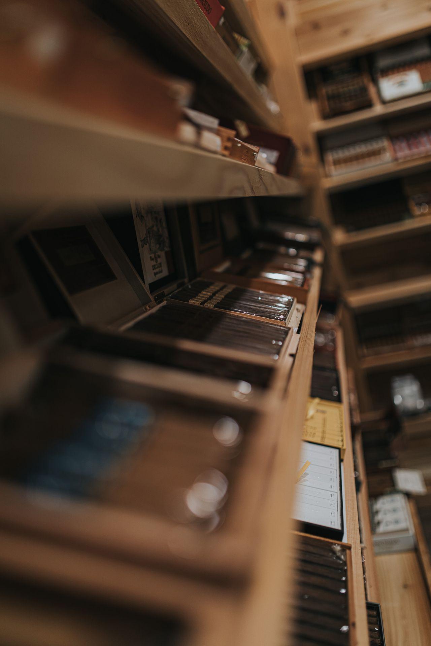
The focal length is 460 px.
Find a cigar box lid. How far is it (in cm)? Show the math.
Position in the image: (80, 265)
Endpoints: (30, 220), (132, 312)
Apparent span = √((132 - 30)² + (312 - 220)²) = 137 px
Real span ≈ 16.9 cm
Depth = focal length · real span / apparent span = 460 · 16.9 / 137 = 56.7 cm
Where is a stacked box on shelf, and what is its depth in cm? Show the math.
Position in the image: (357, 150)
Endpoints: (324, 158), (390, 142)
Apparent span = √((390 - 324)² + (158 - 142)²) = 68 px
Real span ≈ 23.4 cm
Depth = focal length · real span / apparent span = 460 · 23.4 / 68 = 158.3 cm
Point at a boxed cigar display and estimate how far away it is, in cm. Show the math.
Position in the image: (173, 356)
Endpoints: (66, 333), (274, 376)
Apparent span = √((274 - 66)² + (376 - 333)²) = 212 px
Real span ≈ 21.0 cm
Depth = focal length · real span / apparent span = 460 · 21.0 / 212 = 45.6 cm
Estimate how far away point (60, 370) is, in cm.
40.2
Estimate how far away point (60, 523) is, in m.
0.316
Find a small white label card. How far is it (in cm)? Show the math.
Position in the image: (319, 487)
Endpoints: (317, 444), (321, 526)
Apparent span = √((321 - 317)² + (526 - 444)²) = 82 px
Real span ≈ 13.0 cm
Depth = focal length · real span / apparent span = 460 · 13.0 / 82 = 72.9 cm
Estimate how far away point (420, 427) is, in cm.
161.4
